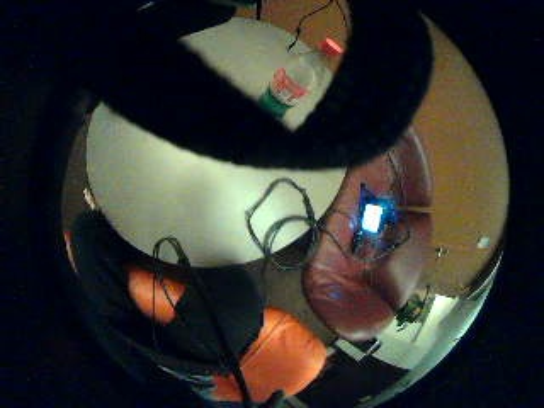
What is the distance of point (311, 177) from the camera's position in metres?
0.348

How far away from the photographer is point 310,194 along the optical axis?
34.8 centimetres

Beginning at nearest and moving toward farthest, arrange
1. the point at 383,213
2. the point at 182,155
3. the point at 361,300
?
the point at 182,155 → the point at 361,300 → the point at 383,213

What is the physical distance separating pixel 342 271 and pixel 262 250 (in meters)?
0.276

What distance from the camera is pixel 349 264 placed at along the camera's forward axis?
1.261ft

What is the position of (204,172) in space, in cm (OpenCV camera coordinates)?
(-14.0, -4.8, 23.1)

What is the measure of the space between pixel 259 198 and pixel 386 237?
0.541m

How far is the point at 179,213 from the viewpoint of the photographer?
21.4 cm

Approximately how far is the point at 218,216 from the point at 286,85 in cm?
26.8

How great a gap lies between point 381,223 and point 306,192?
1.103ft

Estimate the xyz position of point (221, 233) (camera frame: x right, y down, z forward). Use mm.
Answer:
(-115, 78, 253)

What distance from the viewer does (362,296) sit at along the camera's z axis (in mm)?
301

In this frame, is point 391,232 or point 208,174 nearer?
point 208,174

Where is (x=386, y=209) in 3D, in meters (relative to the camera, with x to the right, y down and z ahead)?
(0.400, 0.048, 0.370)

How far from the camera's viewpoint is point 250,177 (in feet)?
0.897

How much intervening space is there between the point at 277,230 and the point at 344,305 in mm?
280

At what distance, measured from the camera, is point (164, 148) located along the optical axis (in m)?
0.188

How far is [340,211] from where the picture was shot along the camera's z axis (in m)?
0.390

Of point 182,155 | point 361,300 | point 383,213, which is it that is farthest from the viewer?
point 383,213

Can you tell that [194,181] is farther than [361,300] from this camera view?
No

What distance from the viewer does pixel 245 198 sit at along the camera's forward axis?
0.272 metres

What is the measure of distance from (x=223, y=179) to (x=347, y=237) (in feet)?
1.391

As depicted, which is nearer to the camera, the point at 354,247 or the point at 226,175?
the point at 226,175
